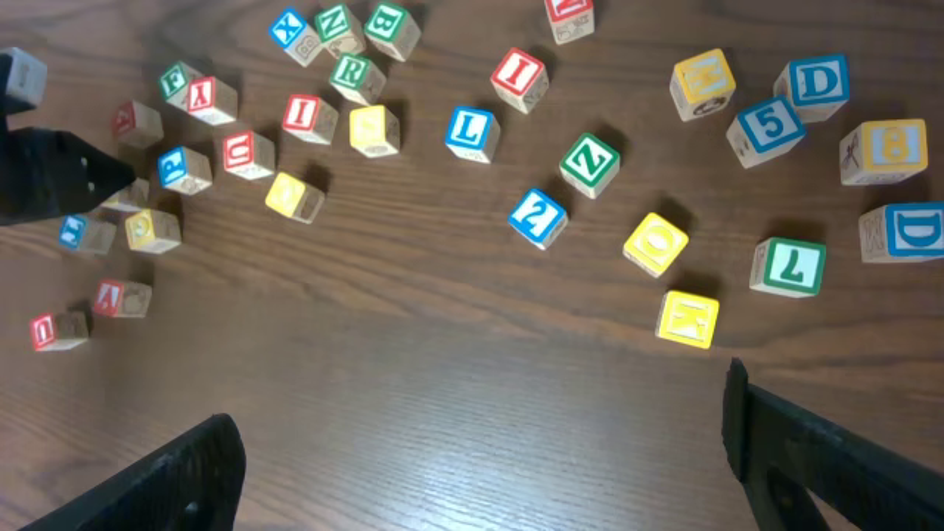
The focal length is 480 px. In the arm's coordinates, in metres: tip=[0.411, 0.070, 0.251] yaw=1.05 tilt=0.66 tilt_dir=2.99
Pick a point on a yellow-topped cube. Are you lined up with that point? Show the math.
Yellow-topped cube: pixel (702, 86)
Going straight down, the gripper lands at: (566, 374)
Error right in the picture ≈ 0.096 m
Error up in the picture ≈ 0.186 m
Picture right, in the arm's axes = (cos(yaw), sin(yaw)) = (cos(1.05), sin(1.05)) = (0.498, 0.867)
Picture up, in the arm's axes = (-sin(yaw), cos(yaw)) = (-0.867, 0.498)
Move = error right × picture right + error up × picture up = 0.096 × (0.498, 0.867) + 0.186 × (-0.867, 0.498) = (-0.113, 0.176) m
New position = tip + move = (0.411, 0.070) + (-0.113, 0.176) = (0.298, 0.246) m
Length of the move = √((-0.113)² + 0.176²) = 0.209 m
Lined up (within 0.02 m)? 0.209 ≥ 0.02, so no
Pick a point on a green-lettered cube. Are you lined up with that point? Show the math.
Green-lettered cube: pixel (788, 258)
Going straight down, the gripper lands at: (566, 374)
Error right in the picture ≈ 0.136 m
Error up in the picture ≈ 0.071 m
Picture right, in the arm's axes = (cos(yaw), sin(yaw)) = (cos(1.05), sin(1.05)) = (0.498, 0.867)
Picture up, in the arm's axes = (-sin(yaw), cos(yaw)) = (-0.867, 0.498)
Move = error right × picture right + error up × picture up = 0.136 × (0.498, 0.867) + 0.071 × (-0.867, 0.498) = (0.006, 0.153) m
New position = tip + move = (0.411, 0.070) + (0.006, 0.153) = (0.417, 0.223) m
Length of the move = √(0.006² + 0.153²) = 0.153 m
Lined up (within 0.02 m)? 0.153 ≥ 0.02, so no
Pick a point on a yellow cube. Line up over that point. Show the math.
Yellow cube: pixel (689, 310)
Going straight down, the gripper lands at: (566, 374)
Error right in the picture ≈ 0.079 m
Error up in the picture ≈ 0.042 m
Picture right, in the arm's axes = (cos(yaw), sin(yaw)) = (cos(1.05), sin(1.05)) = (0.498, 0.867)
Picture up, in the arm's axes = (-sin(yaw), cos(yaw)) = (-0.867, 0.498)
Move = error right × picture right + error up × picture up = 0.079 × (0.498, 0.867) + 0.042 × (-0.867, 0.498) = (0.003, 0.089) m
New position = tip + move = (0.411, 0.070) + (0.003, 0.089) = (0.414, 0.159) m
Length of the move = √(0.003² + 0.089²) = 0.089 m
Lined up before moving (within 0.02 m)? 0.089 ≥ 0.02, so no
